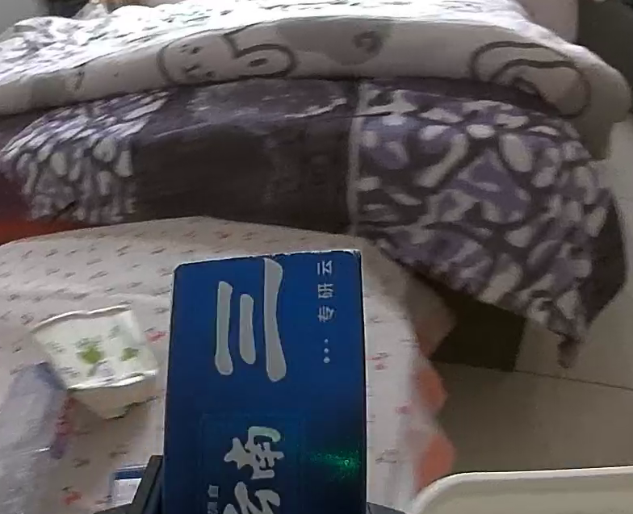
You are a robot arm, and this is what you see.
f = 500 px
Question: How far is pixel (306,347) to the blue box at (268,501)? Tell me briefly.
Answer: Close to 3.0 centimeters.

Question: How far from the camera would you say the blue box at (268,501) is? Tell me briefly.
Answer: I'd estimate 8.3 centimeters.

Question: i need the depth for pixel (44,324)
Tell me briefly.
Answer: Roughly 32.3 centimeters.

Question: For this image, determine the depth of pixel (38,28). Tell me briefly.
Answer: Roughly 171.1 centimeters from the viewpoint.

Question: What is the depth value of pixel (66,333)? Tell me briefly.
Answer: About 32.9 centimeters from the camera.

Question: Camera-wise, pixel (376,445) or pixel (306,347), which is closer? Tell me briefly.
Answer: Pixel (306,347), it seems.

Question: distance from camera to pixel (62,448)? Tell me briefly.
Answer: The camera is 30.0 centimeters from pixel (62,448).

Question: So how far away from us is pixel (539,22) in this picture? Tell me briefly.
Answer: 204.6 centimeters from the camera.

